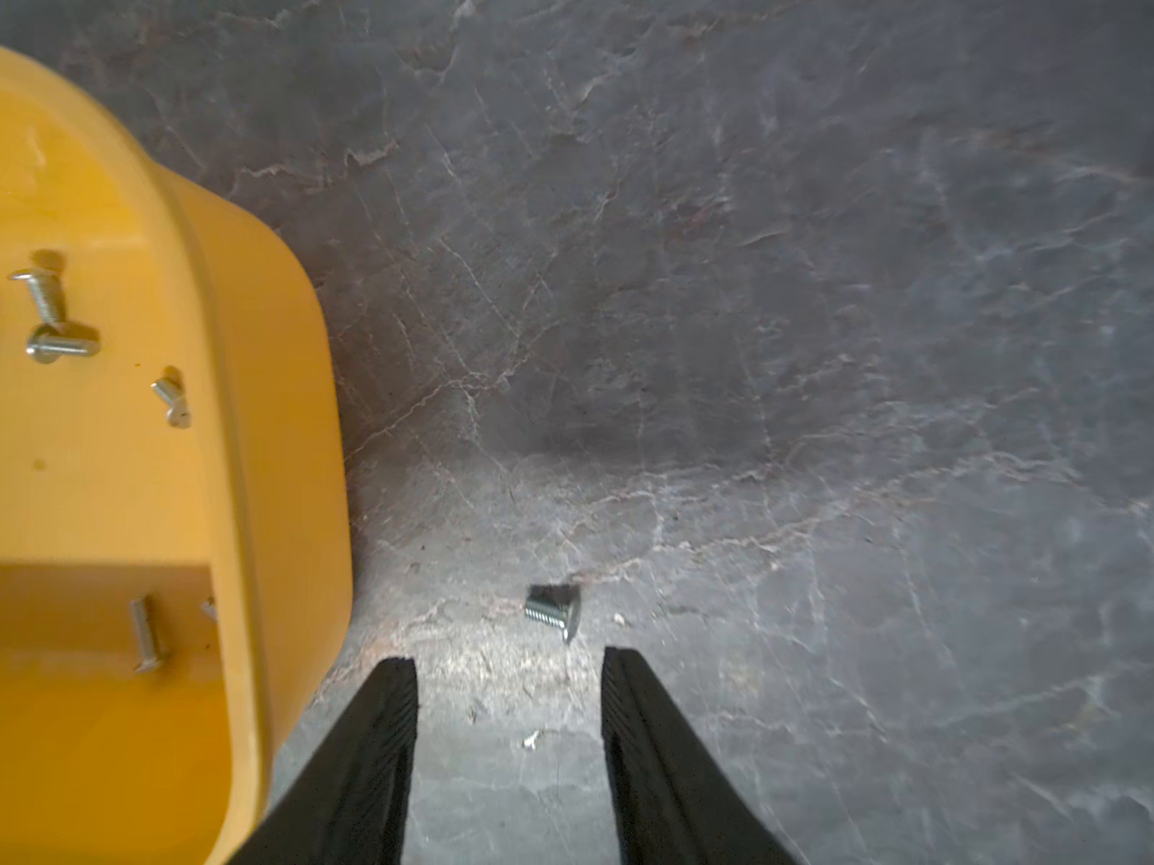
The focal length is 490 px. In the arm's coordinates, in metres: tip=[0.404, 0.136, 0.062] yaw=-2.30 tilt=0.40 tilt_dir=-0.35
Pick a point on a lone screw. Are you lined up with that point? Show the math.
Lone screw: at (552, 605)
Where the gripper would land: (538, 583)
Gap right in the picture ≈ 0.004 m
Gap up in the picture ≈ -0.006 m
Picture right, in the arm's axes = (cos(yaw), sin(yaw)) = (cos(-2.30), sin(-2.30)) = (-0.666, -0.746)
Picture up, in the arm's axes = (-sin(yaw), cos(yaw)) = (0.746, -0.666)
Move = gap right × picture right + gap up × picture up = 0.004 × (-0.666, -0.746) + (-0.006) × (0.746, -0.666) = (-0.007, 0.001) m
Goal = tip + move = (0.404, 0.136) + (-0.007, 0.001) = (0.397, 0.137) m
Length of the move = √((-0.007)² + 0.001²) = 0.007 m
Lined up (within 0.02 m)? 0.007 < 0.02, so yes
